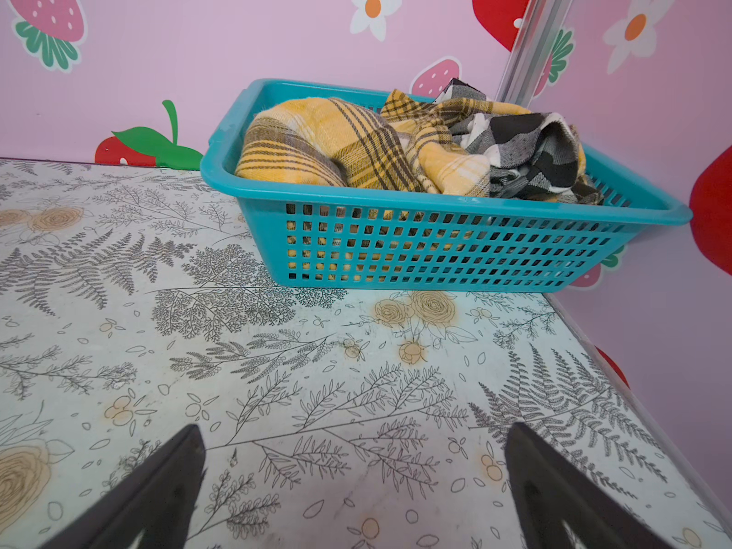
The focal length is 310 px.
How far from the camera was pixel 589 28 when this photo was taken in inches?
13.71

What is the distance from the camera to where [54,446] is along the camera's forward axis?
15.9 cm

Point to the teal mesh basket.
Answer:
(419, 247)

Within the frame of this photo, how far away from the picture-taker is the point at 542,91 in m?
0.40

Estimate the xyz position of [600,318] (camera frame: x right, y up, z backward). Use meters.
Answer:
(0.234, -0.041, -0.319)

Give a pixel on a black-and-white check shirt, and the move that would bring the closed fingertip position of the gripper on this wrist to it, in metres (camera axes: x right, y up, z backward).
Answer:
(534,152), offset (0.131, 0.135, -0.141)

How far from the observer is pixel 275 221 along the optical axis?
0.20m

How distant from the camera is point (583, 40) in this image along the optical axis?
354 millimetres

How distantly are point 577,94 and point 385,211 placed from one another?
1.010ft

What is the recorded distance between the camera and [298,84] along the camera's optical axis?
35.7 cm

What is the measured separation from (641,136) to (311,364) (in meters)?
0.35

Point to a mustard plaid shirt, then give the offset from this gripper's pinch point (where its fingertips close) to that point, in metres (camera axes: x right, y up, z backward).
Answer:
[348,142], offset (-0.009, 0.148, -0.150)

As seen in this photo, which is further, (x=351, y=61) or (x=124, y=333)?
(x=351, y=61)

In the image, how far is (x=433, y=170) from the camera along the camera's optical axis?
24.3cm

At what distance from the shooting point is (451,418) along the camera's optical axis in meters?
0.21

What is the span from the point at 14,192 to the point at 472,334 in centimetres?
47.8

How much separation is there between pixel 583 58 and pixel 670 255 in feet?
0.75

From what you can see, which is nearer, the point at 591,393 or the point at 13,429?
the point at 13,429

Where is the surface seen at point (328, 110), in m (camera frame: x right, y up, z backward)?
(-0.031, 0.126, -0.248)
